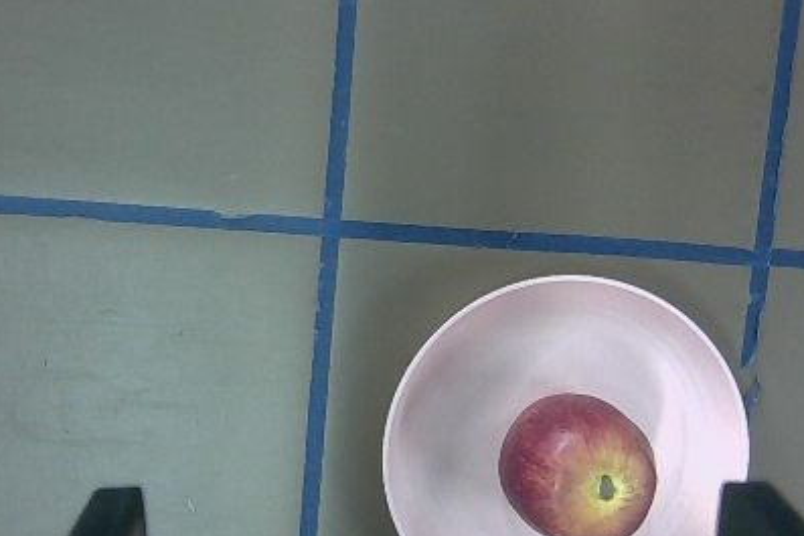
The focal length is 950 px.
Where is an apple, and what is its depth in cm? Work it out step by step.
Pixel: (576, 462)
Opposite edges: (507, 435), (649, 505)
Size in pixels = √((649 - 507)² + (505 - 435)²) = 158 px
True size ≈ 7.6 cm
Distance = focal length · true size / size in pixels = 950 · 7.6 / 158 = 45.7 cm
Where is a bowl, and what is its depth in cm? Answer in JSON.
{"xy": [557, 334], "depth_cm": 51.9}
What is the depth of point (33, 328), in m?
0.515
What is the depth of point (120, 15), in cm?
49.9
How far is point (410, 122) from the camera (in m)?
0.510
